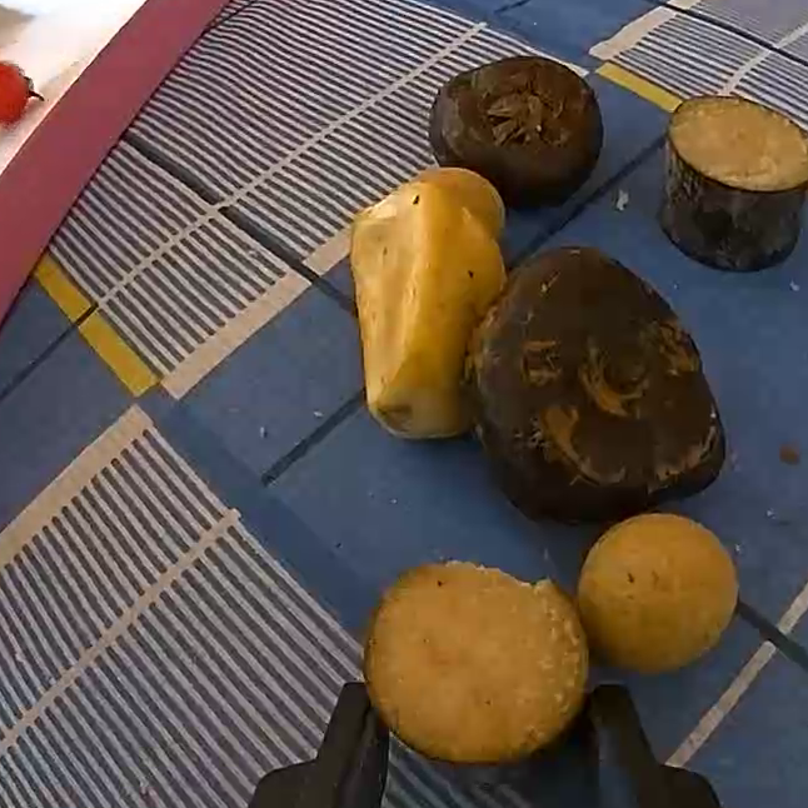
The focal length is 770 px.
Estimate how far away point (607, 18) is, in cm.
21.0
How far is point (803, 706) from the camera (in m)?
0.124
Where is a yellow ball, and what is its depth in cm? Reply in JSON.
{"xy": [657, 593], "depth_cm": 11.6}
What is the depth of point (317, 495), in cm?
15.0
